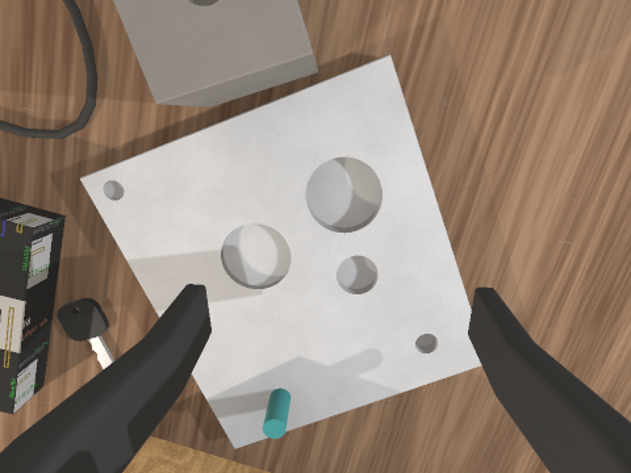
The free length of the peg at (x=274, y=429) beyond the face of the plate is 0.023 metres.
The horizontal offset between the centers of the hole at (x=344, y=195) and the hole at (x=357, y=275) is 0.041 metres.
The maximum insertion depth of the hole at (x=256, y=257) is 0.005 metres.
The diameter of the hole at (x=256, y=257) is 0.034 metres.
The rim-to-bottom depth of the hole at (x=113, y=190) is 0.003 metres.
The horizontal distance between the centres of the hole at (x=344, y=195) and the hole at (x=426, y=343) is 0.091 metres.
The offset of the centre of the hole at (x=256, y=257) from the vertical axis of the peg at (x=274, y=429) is 0.081 metres.
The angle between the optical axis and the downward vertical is 17°.
